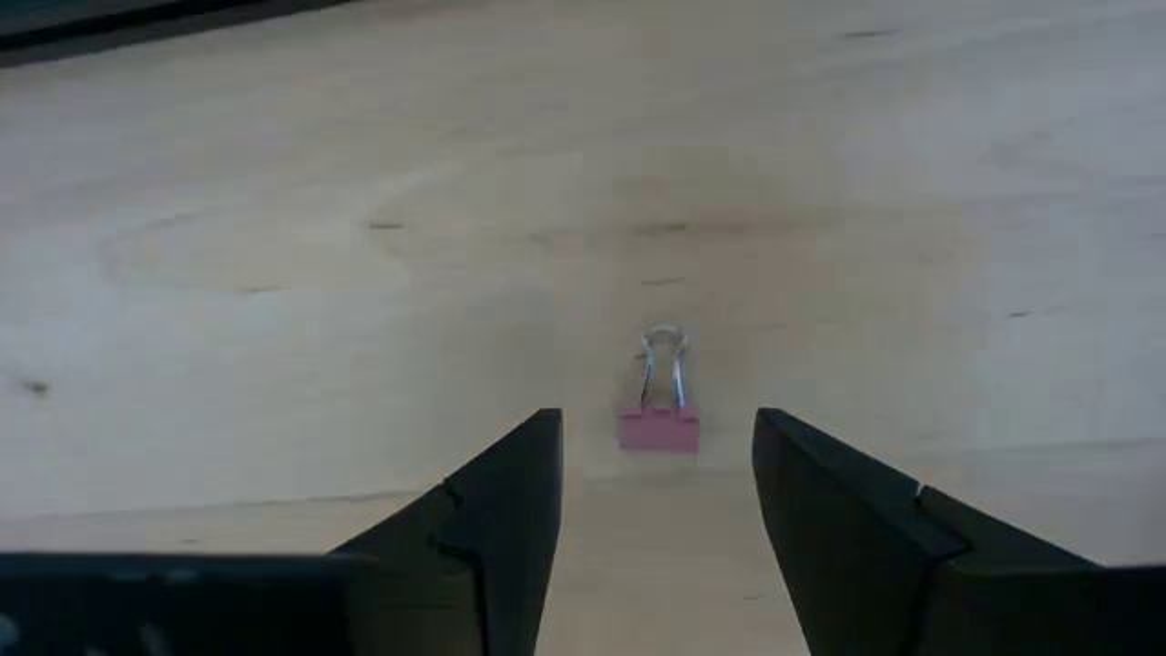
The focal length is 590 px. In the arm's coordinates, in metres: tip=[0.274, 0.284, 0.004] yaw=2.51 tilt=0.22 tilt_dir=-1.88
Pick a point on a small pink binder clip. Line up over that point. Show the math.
Small pink binder clip: pixel (658, 418)
Where the gripper would land: (642, 421)
Error right in the picture ≈ 0.003 m
Error up in the picture ≈ 0.001 m
Picture right, in the arm's axes = (cos(yaw), sin(yaw)) = (cos(2.51), sin(2.51)) = (-0.807, 0.590)
Picture up, in the arm's axes = (-sin(yaw), cos(yaw)) = (-0.590, -0.807)
Move = error right × picture right + error up × picture up = 0.003 × (-0.807, 0.590) + 0.001 × (-0.590, -0.807) = (-0.003, 0.001) m
Goal = tip + move = (0.274, 0.284) + (-0.003, 0.001) = (0.271, 0.285) m
Length of the move = √((-0.003)² + 0.001²) = 0.003 m
Already lined up (within 0.02 m)? 0.003 < 0.02, so yes
